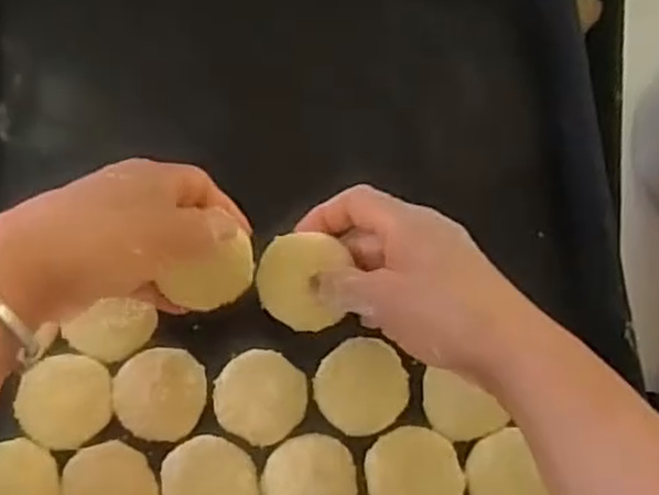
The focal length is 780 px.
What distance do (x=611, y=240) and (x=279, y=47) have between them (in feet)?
0.860

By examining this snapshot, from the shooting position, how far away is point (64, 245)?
1.082ft

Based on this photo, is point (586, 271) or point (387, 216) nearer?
point (387, 216)

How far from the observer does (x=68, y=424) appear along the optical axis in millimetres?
454

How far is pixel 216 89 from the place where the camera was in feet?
1.869

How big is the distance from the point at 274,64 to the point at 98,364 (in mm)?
248

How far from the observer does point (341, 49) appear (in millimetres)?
560

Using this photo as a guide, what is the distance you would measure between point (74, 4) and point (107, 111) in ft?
0.263

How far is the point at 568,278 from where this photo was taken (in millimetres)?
523

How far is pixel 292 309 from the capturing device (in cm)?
45.7

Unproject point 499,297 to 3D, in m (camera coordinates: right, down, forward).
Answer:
(0.081, 0.025, 0.381)

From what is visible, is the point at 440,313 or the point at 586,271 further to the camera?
the point at 586,271

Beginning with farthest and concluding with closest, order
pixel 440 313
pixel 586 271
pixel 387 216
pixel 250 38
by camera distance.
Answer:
pixel 250 38 → pixel 586 271 → pixel 387 216 → pixel 440 313

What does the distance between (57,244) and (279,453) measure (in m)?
0.201

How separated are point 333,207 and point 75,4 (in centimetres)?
26.2

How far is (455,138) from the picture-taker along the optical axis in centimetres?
55.8

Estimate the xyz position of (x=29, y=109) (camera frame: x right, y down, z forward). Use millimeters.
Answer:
(-211, -95, 539)

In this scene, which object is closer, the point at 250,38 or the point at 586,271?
the point at 586,271

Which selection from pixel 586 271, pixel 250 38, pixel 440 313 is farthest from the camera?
pixel 250 38

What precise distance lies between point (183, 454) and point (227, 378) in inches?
2.08

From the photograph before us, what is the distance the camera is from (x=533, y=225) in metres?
0.543

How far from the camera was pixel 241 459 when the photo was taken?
1.483 ft

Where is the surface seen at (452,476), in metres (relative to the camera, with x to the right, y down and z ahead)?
(0.073, 0.139, 0.464)
